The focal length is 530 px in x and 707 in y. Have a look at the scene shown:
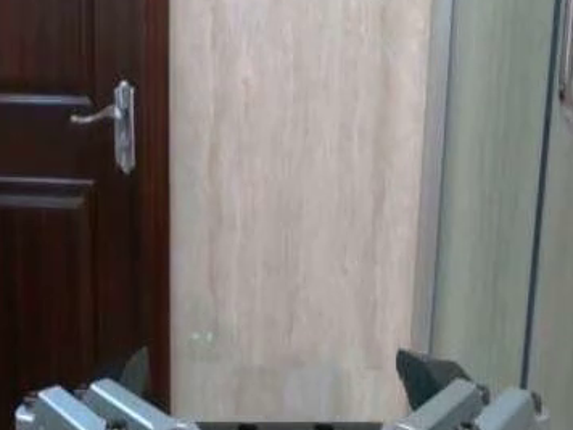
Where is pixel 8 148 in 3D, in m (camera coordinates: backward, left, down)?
(-1.123, 0.620, -0.111)

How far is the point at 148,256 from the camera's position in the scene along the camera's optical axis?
1.059 metres

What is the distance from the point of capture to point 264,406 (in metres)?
1.123

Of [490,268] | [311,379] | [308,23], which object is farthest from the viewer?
[311,379]

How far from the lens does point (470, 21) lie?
3.000 ft

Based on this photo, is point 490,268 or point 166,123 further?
point 166,123

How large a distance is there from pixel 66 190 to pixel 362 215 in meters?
0.649

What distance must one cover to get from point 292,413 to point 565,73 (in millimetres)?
734

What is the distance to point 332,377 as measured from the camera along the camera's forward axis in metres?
1.123

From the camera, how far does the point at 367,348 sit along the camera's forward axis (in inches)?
43.98

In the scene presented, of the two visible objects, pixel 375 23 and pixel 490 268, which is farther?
pixel 375 23

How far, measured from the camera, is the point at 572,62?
615 millimetres

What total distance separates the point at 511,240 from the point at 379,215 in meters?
0.347

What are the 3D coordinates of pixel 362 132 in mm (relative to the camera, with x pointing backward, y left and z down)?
(-1052, -149, -123)

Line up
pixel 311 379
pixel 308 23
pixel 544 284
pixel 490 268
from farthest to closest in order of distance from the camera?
pixel 311 379
pixel 308 23
pixel 490 268
pixel 544 284

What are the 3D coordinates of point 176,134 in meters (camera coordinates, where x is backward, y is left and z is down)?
(-1.035, 0.222, -0.122)

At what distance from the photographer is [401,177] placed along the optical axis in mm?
1068

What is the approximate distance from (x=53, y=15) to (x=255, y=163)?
0.502 meters

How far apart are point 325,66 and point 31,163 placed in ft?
2.185

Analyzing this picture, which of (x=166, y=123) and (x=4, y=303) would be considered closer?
(x=166, y=123)

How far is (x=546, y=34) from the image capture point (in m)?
0.685

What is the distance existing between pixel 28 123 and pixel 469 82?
904 millimetres

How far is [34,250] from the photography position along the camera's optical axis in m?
1.159
